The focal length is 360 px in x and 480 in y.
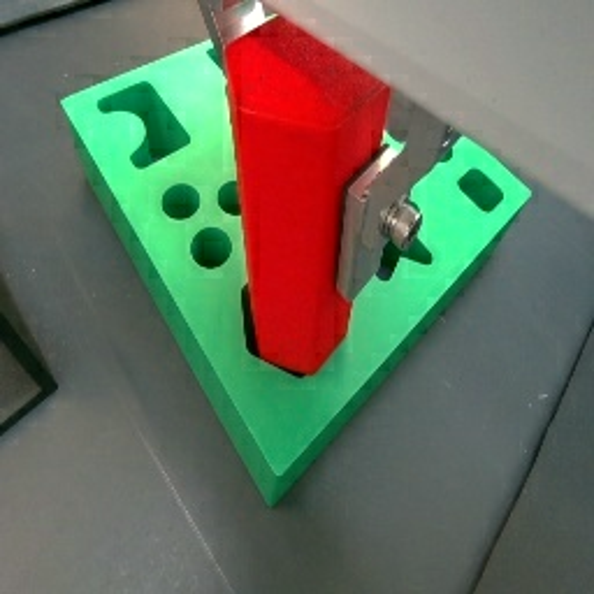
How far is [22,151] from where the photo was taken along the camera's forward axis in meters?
0.279

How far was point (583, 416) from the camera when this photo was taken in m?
0.218

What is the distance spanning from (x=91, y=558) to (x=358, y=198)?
0.581ft

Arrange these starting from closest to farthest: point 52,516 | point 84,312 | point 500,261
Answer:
point 52,516 < point 84,312 < point 500,261

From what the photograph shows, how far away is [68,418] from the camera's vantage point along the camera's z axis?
0.199 metres

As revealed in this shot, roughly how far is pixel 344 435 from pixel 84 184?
0.765 feet

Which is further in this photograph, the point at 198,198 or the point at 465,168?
the point at 465,168

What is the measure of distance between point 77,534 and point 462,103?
21.0cm

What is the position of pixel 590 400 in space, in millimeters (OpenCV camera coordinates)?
(187, 48, 224)

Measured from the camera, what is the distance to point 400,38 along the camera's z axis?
69mm

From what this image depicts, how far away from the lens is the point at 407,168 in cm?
10.5

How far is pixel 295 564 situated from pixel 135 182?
18.1cm

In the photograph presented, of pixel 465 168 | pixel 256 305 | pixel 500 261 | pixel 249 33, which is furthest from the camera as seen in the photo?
pixel 500 261

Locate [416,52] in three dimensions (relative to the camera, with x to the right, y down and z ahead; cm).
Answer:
(2.4, -3.5, 6.8)

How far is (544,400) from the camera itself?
0.776ft

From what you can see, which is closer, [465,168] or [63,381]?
[63,381]

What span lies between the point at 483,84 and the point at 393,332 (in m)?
0.133

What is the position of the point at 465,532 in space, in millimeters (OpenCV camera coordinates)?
(96, 97, 196)

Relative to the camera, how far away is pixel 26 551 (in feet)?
0.564

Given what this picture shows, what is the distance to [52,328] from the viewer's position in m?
0.221

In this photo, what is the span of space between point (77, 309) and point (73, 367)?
0.101 feet

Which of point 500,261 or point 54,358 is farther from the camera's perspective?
point 500,261

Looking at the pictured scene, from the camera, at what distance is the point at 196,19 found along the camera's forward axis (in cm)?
38.6
